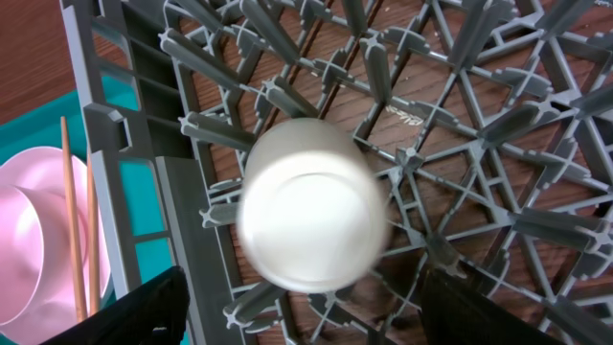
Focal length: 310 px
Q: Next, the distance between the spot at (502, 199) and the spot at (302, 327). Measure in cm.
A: 16.4
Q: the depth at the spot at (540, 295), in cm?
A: 18.2
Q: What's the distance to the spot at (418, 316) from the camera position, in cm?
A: 20.5
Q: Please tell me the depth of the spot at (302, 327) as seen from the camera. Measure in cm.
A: 23.1
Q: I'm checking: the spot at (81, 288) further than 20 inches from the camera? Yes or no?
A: No
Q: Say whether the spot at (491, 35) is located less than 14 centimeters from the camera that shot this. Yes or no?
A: No
